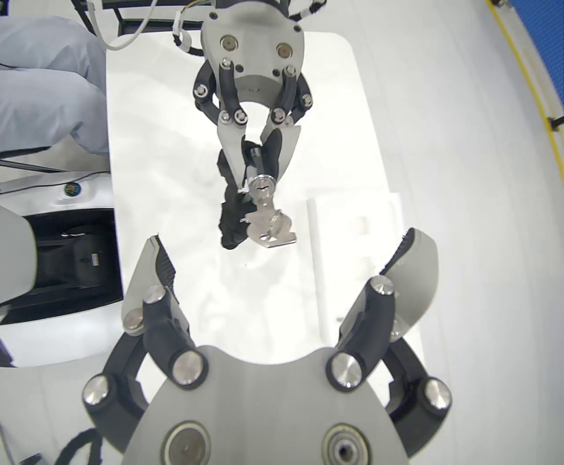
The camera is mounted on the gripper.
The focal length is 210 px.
From the viewpoint of this shot, is the point at (x=234, y=89) under 0.3 meters away? Answer yes or no.
yes

Give me the depth of the point at (x=305, y=82). I need it in meters.
about 0.168 meters

Judge whether the point at (x=291, y=345) lies more than 0.6 meters away from the camera. Answer yes or no.
no

In terms of distance from the camera, by what margin does the point at (x=468, y=72) exceed the point at (x=350, y=219) in meters?
about 1.084 meters

Is the point at (x=447, y=20) located more distant from the camera compared to the point at (x=70, y=182)? Answer yes or no.
yes

What's the length of the vector from the point at (x=291, y=345) to the point at (x=305, y=82) in meters?
about 0.450 meters

